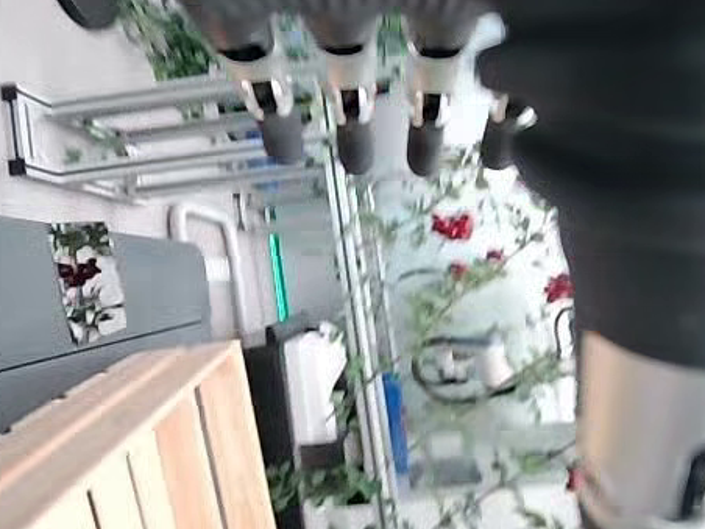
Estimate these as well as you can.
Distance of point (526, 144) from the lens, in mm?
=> 75 millimetres
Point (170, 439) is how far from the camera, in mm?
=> 598 millimetres
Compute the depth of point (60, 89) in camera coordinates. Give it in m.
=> 1.308 metres
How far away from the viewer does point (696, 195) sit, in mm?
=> 57 millimetres
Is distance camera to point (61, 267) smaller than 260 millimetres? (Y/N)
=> N
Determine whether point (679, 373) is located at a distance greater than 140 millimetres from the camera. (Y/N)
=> N
